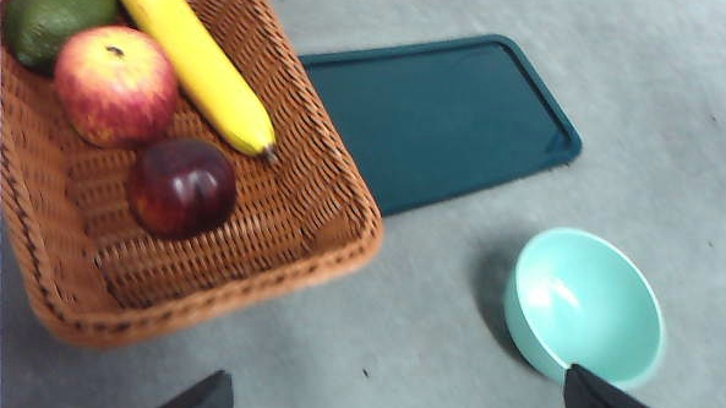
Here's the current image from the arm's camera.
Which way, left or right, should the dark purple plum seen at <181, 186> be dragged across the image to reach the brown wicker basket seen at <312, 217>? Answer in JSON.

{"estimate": "right"}

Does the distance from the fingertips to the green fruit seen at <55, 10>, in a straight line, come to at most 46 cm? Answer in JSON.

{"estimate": true}

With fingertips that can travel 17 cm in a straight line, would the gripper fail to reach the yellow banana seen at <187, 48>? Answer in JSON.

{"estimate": true}

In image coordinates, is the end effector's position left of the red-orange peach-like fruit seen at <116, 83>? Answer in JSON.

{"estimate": false}

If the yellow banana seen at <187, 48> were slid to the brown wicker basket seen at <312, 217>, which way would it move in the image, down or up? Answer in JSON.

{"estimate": "down"}

